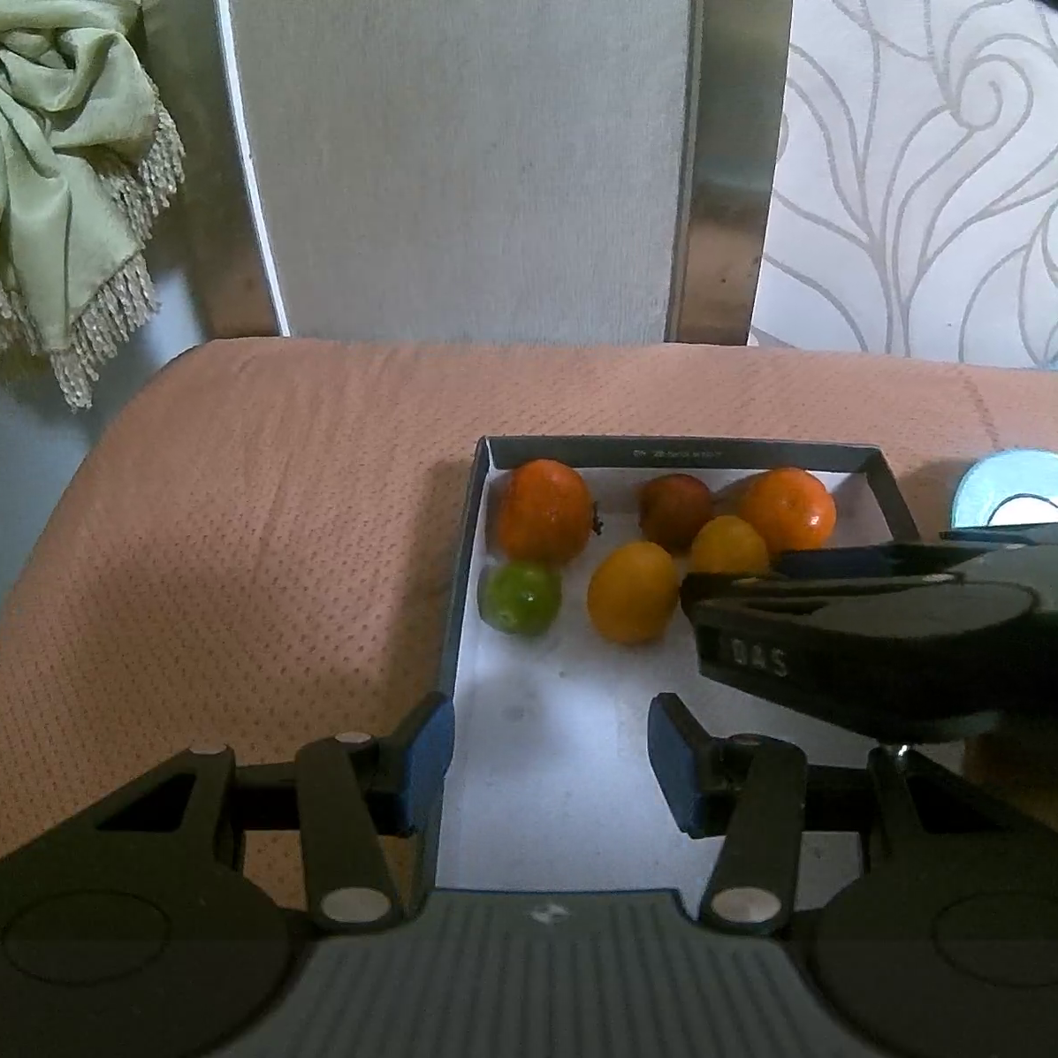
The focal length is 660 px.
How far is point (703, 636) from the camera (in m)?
0.166
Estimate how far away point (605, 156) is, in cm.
35.6
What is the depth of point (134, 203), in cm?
31.3
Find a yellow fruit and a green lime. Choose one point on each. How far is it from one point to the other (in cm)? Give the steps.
Yellow fruit: pixel (635, 588), depth ≈ 23.1 cm
Green lime: pixel (521, 596), depth ≈ 23.7 cm
Offset across the image ≈ 4.0 cm
Depth offset = 23.7 − 23.1 = 0.6 cm
Distance = √(offset across the image² + depth offset²) = √(4.0² + 0.6²) = 4.0 cm
